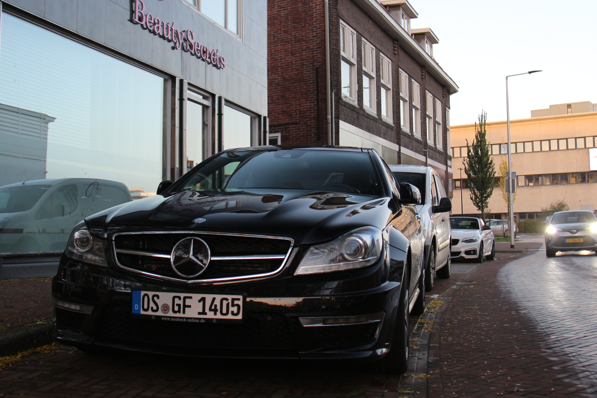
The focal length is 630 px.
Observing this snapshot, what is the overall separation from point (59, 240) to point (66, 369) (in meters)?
5.21

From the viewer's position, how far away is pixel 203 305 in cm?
313

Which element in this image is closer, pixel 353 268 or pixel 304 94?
pixel 353 268

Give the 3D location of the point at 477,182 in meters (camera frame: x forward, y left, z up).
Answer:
(34.26, -9.63, 0.91)

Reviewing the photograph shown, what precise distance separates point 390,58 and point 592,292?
63.1 feet

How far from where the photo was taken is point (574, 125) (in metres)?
80.4

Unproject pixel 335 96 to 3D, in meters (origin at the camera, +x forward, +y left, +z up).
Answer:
(20.12, -1.18, 3.29)

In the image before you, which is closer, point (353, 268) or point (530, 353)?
point (353, 268)

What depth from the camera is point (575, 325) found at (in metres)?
5.76

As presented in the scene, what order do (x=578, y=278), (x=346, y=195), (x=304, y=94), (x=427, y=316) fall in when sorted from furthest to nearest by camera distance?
(x=304, y=94) > (x=578, y=278) > (x=427, y=316) > (x=346, y=195)

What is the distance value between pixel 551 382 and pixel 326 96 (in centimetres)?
1665

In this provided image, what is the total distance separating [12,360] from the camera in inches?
156

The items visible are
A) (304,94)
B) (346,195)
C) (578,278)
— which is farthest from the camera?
(304,94)

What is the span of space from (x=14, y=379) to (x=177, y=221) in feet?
4.30

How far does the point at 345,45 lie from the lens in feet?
70.2

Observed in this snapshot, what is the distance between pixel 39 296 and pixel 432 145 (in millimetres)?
29191

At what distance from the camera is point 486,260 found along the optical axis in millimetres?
18215

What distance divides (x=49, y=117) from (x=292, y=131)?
39.5 feet

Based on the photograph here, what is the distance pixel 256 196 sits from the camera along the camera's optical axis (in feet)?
13.1

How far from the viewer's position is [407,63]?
1131 inches

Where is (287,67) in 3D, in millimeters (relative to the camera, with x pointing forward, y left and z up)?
(20480, 367, 4292)

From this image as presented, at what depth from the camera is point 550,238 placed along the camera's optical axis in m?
19.5

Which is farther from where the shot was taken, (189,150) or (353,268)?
(189,150)
